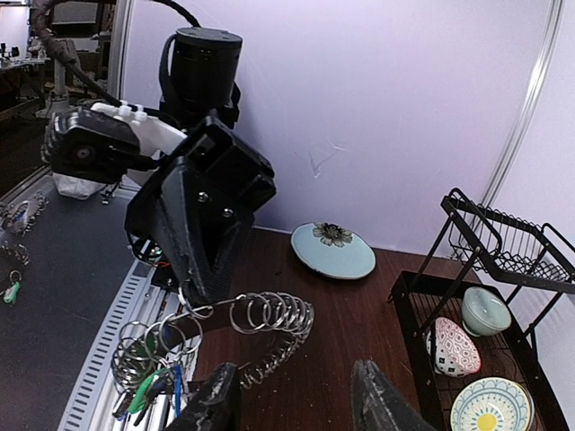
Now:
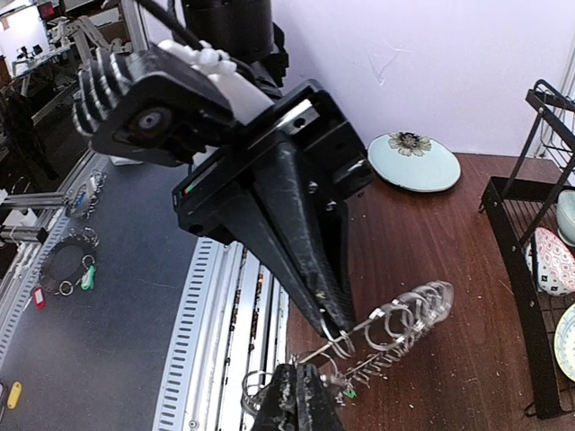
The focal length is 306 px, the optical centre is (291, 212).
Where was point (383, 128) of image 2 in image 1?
[311, 218]
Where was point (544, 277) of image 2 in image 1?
[441, 359]
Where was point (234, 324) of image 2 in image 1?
hidden
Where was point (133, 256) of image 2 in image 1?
[59, 284]
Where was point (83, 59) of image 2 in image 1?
[55, 80]
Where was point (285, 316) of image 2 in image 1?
[192, 368]
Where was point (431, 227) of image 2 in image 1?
[340, 310]
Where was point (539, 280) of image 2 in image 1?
[437, 362]
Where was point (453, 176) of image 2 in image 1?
[367, 267]
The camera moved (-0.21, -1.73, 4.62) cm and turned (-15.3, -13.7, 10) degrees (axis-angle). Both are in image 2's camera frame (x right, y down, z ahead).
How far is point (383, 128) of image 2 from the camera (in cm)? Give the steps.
Same point in image 1: (311, 218)
Lens distortion: small
With the camera's turn undone = (311, 218) rotated by (15.3, 13.7, -10) degrees = (382, 122)
Disparity in y = 122 - 128 = -6 px, too small to triangulate
Depth ~ 68.1 cm
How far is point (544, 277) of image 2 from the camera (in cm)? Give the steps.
Same point in image 1: (441, 359)
Lens distortion: too large to triangulate
Depth ~ 31.0 cm
